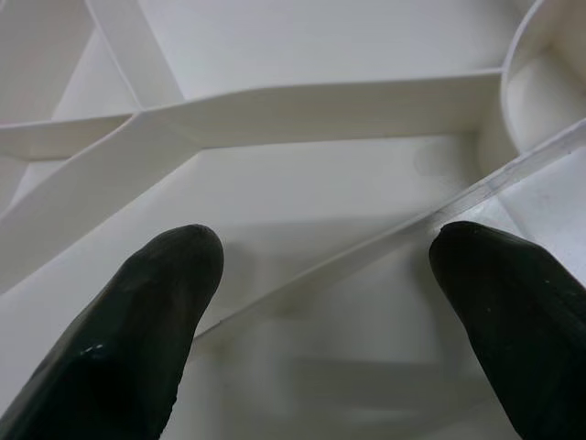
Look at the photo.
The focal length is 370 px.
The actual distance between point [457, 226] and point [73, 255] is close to fourteen centimetres.
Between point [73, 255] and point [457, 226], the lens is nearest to point [457, 226].
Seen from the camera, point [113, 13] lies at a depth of fourteen centimetres.
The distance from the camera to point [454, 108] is ten centimetres.
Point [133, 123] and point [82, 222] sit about five centimetres from each other.
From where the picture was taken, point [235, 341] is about eleven centimetres away.
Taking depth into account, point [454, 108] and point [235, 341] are nine centimetres apart.
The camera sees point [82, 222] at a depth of fourteen centimetres.
